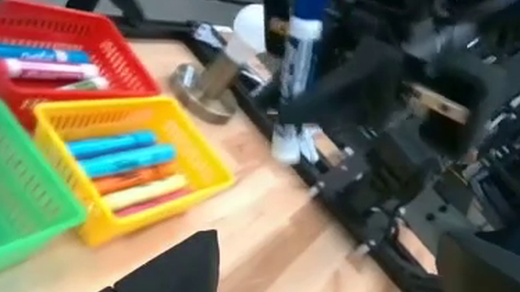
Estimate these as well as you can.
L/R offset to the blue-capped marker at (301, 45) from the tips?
0.6 cm left
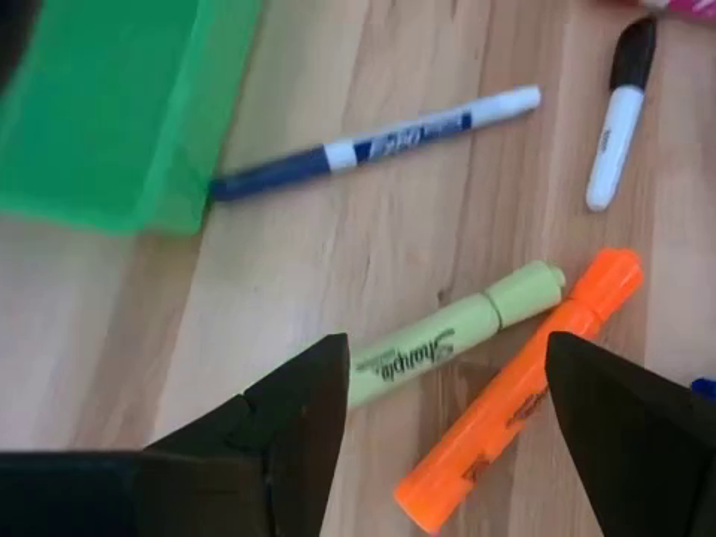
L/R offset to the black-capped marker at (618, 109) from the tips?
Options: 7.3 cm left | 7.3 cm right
7.3 cm right
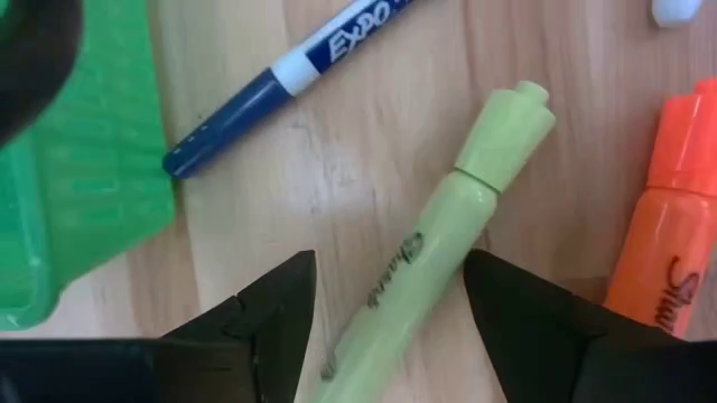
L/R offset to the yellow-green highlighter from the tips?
0.9 cm right
